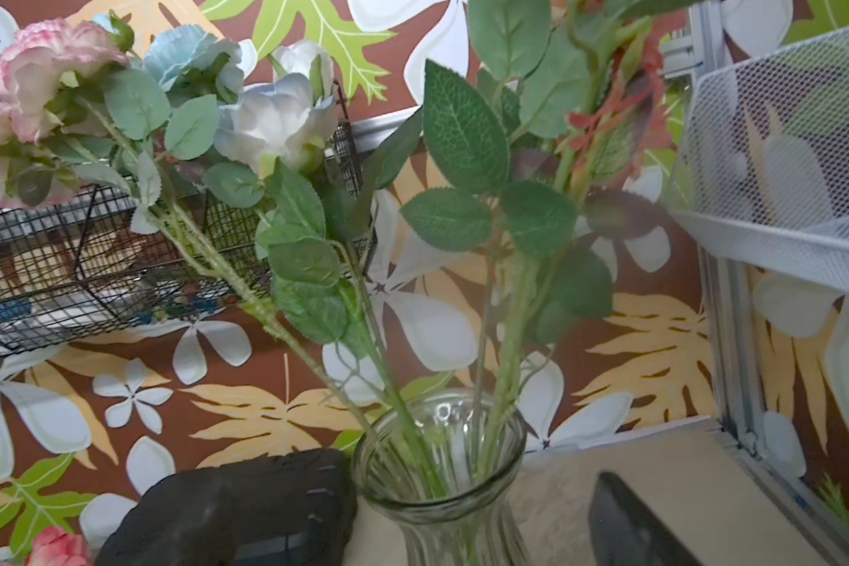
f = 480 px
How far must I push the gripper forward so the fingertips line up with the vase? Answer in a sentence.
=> Along the gripper's pointing direction, the vase lies ahead of the fingertips by 11.1 centimetres.
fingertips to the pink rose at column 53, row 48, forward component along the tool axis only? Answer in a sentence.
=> The gripper's remaining advance to be level with the pink rose at column 53, row 48 is 22.0 centimetres.
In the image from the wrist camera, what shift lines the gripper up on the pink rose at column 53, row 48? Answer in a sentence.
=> For a straight-on approach to the pink rose at column 53, row 48, shift the end effector 20.5 centimetres to the left and 5.3 centimetres up.
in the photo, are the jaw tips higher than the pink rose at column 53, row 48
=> No.
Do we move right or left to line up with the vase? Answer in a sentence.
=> With respect to the fingers, the vase is located on the right.
